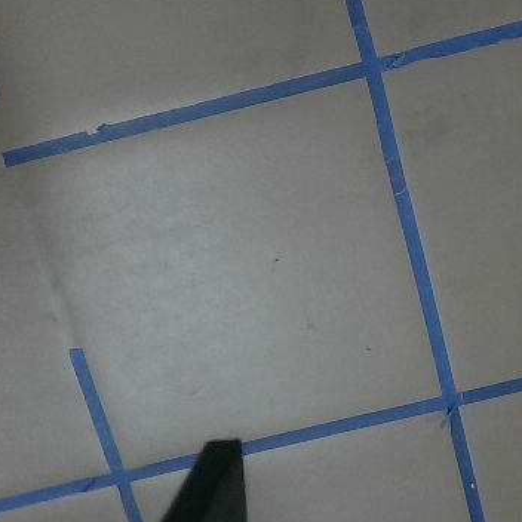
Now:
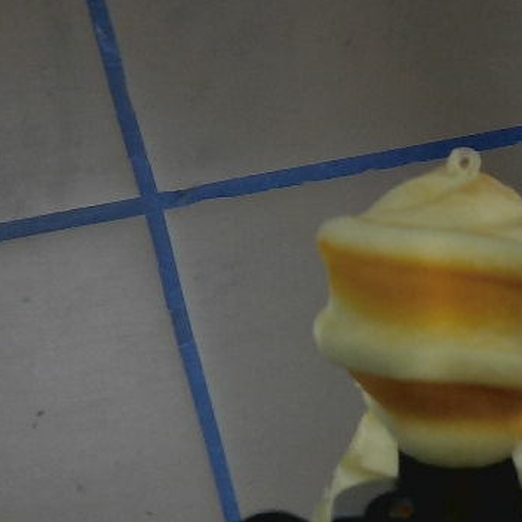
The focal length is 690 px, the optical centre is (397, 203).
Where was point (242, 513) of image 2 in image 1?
[449, 347]
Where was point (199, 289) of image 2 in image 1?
[411, 142]
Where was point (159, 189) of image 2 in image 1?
[378, 54]
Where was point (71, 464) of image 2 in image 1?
[304, 305]
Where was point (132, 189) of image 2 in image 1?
[355, 55]
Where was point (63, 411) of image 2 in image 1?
[297, 256]
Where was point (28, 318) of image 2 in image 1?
[269, 174]
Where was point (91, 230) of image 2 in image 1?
[321, 93]
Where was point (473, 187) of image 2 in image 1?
moved
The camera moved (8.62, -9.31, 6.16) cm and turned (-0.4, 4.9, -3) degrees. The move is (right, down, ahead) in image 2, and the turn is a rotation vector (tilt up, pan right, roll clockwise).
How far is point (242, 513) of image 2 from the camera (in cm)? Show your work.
Match in image 1: (449, 347)
Lens distortion: small
With the camera's turn undone = (449, 347) rotated by (0.4, -4.9, 3) degrees = (382, 343)
Disparity in y = 343 - 513 = -170 px
Pixels from centre = 343 - 203 = 140 px
Depth = (focal length * move down - pixels from centre * move ahead) / disparity = (690 * (-9.31) - 140 * 6.16) / (-170) = (-6423.9 - 862.4) / (-170) = -7286.3 / (-170) = 42.9 cm
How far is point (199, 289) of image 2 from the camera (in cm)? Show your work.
Match in image 1: (411, 142)
Lens distortion: small
With the camera's turn undone = (411, 142) rotated by (0.4, -4.9, 3) degrees = (355, 136)
Disparity in x = 355 - 199 = 156 px
Pixels from centre = 355 - 397 = -42 px
Depth = (focal length * move right - pixels from centre * move ahead) / disparity = (690 * 8.62 - (-42) * 6.16) / 156 = (5947.8 - (-258.72)) / 156 = 6206.52 / 156 = 39.8 cm
